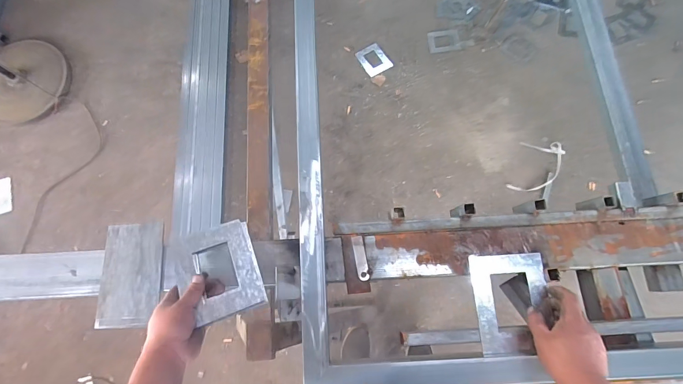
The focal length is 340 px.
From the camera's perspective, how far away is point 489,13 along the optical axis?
1.86 meters

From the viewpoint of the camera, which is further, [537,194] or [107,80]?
[107,80]

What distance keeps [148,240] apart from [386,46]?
59.10 inches

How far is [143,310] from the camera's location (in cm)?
56.5

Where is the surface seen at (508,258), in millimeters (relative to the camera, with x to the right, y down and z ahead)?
(286, 114, 575)

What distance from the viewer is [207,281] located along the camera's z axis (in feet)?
1.82

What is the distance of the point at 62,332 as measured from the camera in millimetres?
1438

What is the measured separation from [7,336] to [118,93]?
3.974ft

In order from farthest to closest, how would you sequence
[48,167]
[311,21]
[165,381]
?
[48,167] > [311,21] > [165,381]

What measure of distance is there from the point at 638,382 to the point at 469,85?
4.795 ft

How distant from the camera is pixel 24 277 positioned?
0.60 metres

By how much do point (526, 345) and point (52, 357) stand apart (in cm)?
182.1

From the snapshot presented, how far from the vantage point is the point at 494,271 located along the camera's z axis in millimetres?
572

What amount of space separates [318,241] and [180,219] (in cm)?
112.9

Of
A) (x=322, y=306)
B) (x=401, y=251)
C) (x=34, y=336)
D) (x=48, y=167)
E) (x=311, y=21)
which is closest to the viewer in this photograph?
(x=322, y=306)

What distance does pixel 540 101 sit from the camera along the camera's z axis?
1.62 metres

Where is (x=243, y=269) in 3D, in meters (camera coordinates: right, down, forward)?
(-0.165, 0.130, 0.565)

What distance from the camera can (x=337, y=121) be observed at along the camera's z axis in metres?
1.65

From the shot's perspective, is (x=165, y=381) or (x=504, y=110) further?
(x=504, y=110)

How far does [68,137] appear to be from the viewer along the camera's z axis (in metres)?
1.68

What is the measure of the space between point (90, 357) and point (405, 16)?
2.12m

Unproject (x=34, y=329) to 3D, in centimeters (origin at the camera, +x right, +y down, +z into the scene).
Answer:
(-133.5, 59.7, 145.9)

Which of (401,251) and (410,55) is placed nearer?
(401,251)
